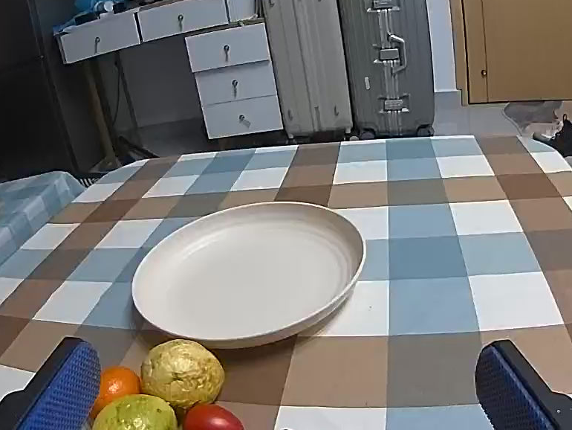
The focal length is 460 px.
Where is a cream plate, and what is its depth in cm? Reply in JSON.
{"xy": [248, 273], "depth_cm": 41.3}
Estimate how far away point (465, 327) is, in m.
0.311
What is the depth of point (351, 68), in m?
1.873
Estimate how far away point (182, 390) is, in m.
0.259
